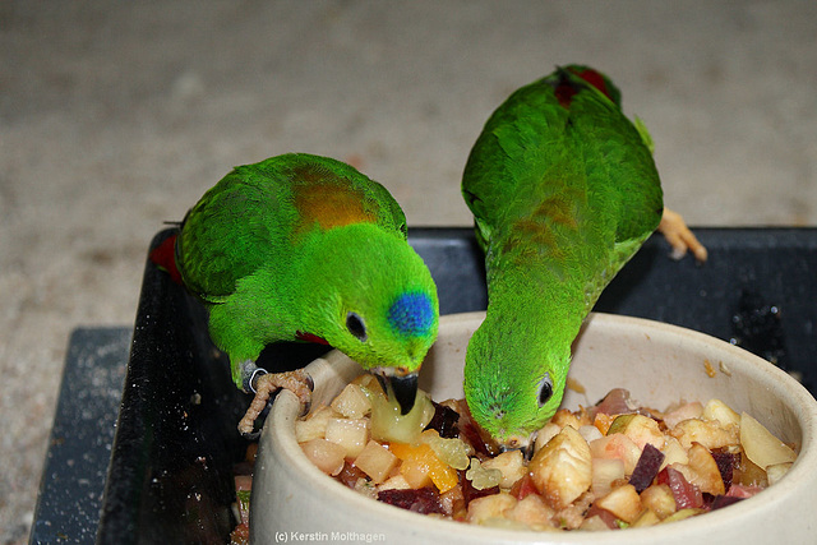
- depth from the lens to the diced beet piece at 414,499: 27.8 centimetres.
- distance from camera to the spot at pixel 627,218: 35.4 centimetres.
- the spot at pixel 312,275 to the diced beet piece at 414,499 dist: 6.4 centimetres.
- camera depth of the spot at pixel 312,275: 31.7 centimetres.
